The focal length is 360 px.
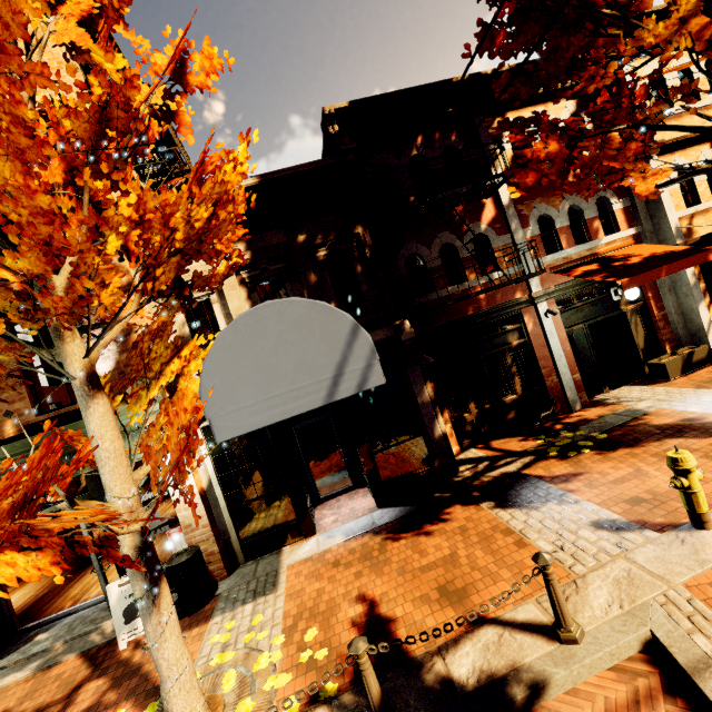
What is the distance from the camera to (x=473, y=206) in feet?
31.8

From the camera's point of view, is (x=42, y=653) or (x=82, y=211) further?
(x=42, y=653)

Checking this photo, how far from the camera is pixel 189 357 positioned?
4.53 meters

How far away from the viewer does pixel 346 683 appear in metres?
3.93

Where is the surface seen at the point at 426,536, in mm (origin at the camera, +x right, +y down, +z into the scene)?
(1228, 3142, 6188)

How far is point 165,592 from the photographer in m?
3.98

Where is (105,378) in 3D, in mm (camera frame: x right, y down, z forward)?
(-3752, 341, 5324)

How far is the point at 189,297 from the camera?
14.6 feet

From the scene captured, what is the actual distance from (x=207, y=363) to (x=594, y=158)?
8677 mm

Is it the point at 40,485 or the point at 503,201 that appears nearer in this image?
the point at 40,485

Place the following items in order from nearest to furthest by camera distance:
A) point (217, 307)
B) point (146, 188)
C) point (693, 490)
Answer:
point (146, 188)
point (693, 490)
point (217, 307)

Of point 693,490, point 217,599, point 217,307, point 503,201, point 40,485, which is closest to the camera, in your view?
point 40,485

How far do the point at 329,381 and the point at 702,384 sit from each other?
9.87 m

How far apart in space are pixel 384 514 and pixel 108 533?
5506 millimetres

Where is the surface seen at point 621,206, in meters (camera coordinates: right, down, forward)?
(7.72, -4.35, 10.35)

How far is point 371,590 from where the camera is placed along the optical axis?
5305mm

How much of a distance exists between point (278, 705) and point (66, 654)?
16.6ft

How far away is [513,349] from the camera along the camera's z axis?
995 cm

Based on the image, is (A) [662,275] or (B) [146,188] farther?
(A) [662,275]

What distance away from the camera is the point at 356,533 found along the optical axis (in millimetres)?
7066

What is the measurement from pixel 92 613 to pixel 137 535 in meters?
6.07

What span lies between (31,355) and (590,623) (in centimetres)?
626

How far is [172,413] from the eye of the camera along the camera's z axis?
10.2 feet
